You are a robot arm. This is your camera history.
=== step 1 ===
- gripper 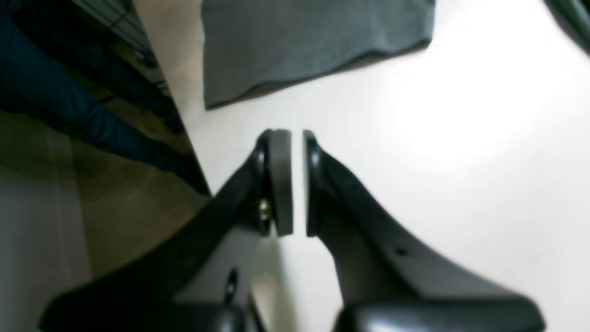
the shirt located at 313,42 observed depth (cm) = 19.1
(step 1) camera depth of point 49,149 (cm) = 142.1
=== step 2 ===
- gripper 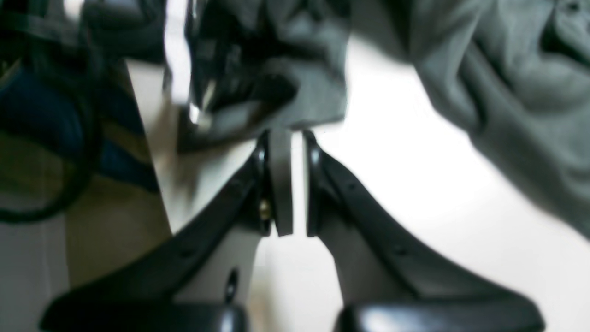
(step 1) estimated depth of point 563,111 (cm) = 13.8
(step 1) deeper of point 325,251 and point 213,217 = point 325,251
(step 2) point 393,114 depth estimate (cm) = 21.3
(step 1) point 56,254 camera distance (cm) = 122.4
